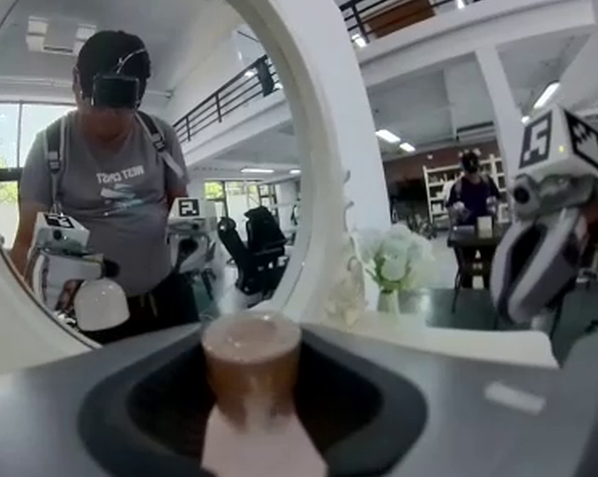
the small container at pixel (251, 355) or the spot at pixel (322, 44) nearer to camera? small container at pixel (251, 355)
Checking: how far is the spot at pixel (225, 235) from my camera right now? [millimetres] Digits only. 2642
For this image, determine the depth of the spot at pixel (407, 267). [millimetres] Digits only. 499
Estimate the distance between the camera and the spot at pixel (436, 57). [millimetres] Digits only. 2318
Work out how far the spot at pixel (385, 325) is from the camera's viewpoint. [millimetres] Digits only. 523
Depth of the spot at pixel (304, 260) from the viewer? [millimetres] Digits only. 432
